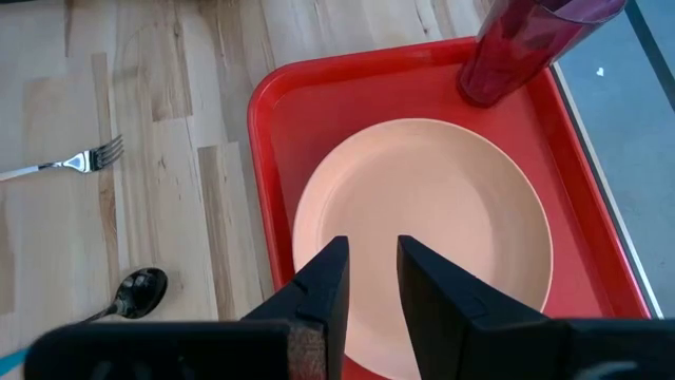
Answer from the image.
- Would the spoon located at (141, 289) be cut away before the middle if you cropped the photo bit by bit from its left side?
- yes
- From the camera's perspective, should a hand pushing the spoon located at (141, 289) sideways toward the gripper start on its right or left side?
- left
- If the teal handle located at (13, 360) slid straight away from the gripper, which way would it move across this image, right or left?
- left
- With x growing to the right, is centre_x minus the teal handle located at (13, 360)'s x less than zero?
- no
